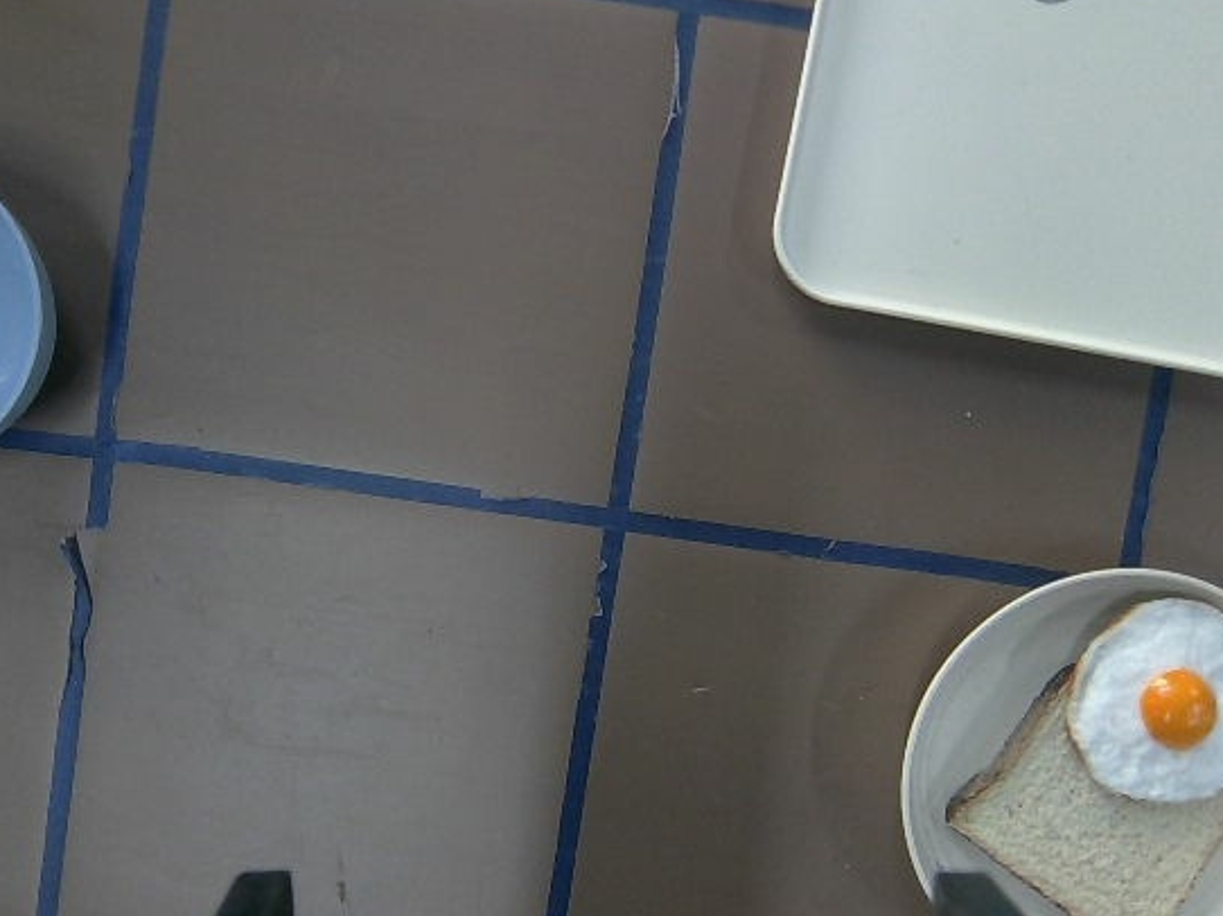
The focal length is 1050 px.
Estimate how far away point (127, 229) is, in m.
0.483
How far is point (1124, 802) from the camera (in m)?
0.476
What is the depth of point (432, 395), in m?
0.487
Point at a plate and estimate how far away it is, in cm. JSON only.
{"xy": [1000, 666], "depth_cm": 48.3}
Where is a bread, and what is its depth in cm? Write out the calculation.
Pixel: (1106, 856)
Endpoints: (1005, 746), (1193, 881)
Size in pixels = √((1193 − 1005)² + (881 − 746)²) = 231 px
True size ≈ 10.7 cm
Depth = focal length × true size ÷ size in pixels = 1050 × 10.7 ÷ 231 = 48.6 cm
